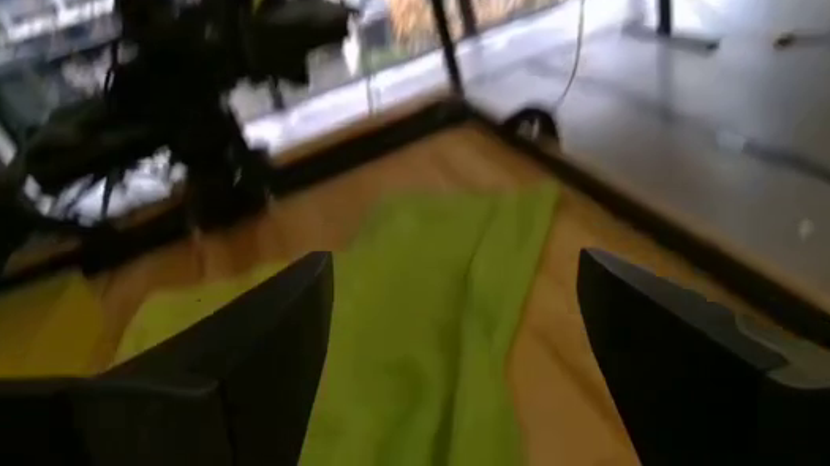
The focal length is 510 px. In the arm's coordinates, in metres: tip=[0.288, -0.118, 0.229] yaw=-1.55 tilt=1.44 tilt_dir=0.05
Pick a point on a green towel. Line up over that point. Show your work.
Green towel: at (419, 324)
Spot straight below the gripper: below the image
Error right in the image ≈ -0.063 m
Error up in the image ≈ 0.247 m
Image right, in the arm's axes = (cos(yaw), sin(yaw)) = (cos(-1.55), sin(-1.55)) = (0.021, -1.000)
Image up, in the arm's axes = (-sin(yaw), cos(yaw)) = (1.000, 0.021)
Move = error right × image right + error up × image up = -0.063 × (0.021, -1.000) + 0.247 × (1.000, 0.021) = (0.246, 0.068) m
New position = tip + move = (0.288, -0.118) + (0.246, 0.068) = (0.534, -0.050) m
Distance to move = √(0.246² + 0.068²) = 0.255 m
Lined up before the move (within 0.02 m)? 0.255 ≥ 0.02, so no
